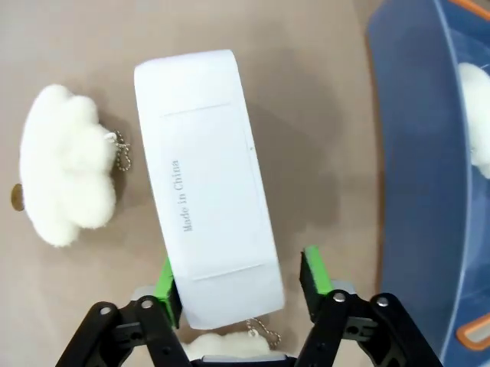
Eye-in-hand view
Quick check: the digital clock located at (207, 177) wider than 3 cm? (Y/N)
Y
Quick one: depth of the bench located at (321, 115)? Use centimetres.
approx. 19.2 cm
